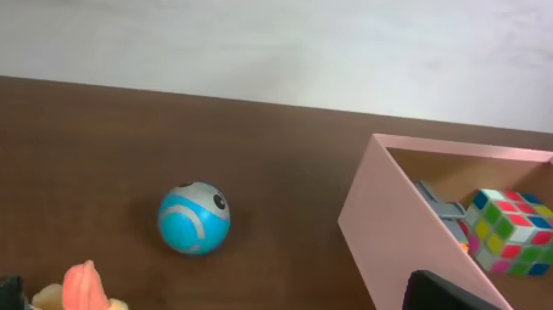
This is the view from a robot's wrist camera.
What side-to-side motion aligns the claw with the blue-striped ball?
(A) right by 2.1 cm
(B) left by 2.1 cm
B
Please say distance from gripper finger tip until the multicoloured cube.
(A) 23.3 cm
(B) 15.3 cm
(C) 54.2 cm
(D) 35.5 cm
D
